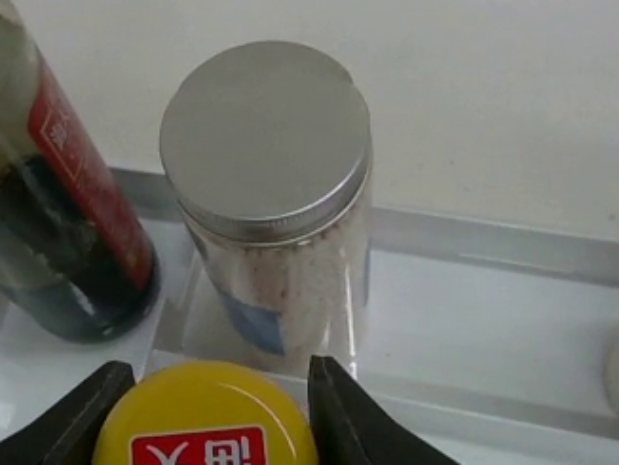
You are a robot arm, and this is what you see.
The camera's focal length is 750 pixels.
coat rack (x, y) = Coat rack not found.
